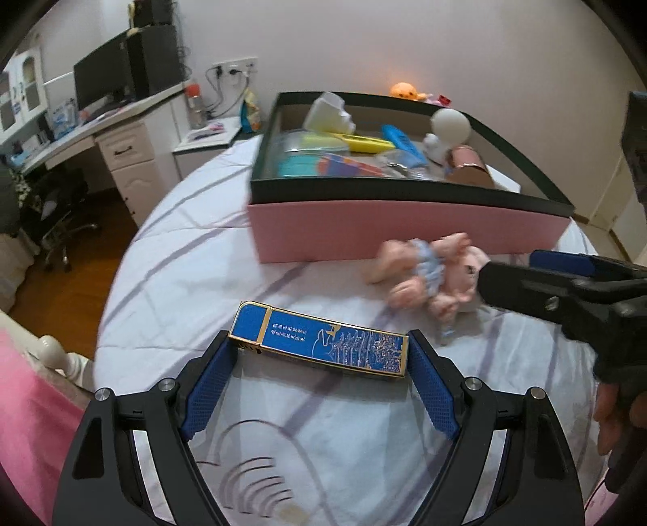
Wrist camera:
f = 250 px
Quick sanity check: pixel x=427, y=454 more than 6.7 inches out from the camera?
Answer:
No
Which has the lower depth value, pixel x=196, y=263 or pixel x=415, y=335?
Answer:
The nearer one is pixel x=415, y=335.
Quick sanity check: pixel x=313, y=349 more than 2 inches out from the camera?
Answer:
Yes
For pixel x=177, y=177 and pixel x=158, y=398, how much farther from the camera is the first in inches?
Answer:
Pixel x=177, y=177 is farther by 38.6 inches.
What's the spatial distance between pixel x=158, y=398 and pixel x=178, y=126 in inches?
Answer:
Approximately 51.8 inches.
Between pixel x=427, y=454 and pixel x=313, y=349, how far is it in inches?
Answer:
3.0 inches or so.
What's the depth to pixel x=178, y=126 in inches?
Answer:
The camera is 37.4 inches from pixel x=178, y=126.
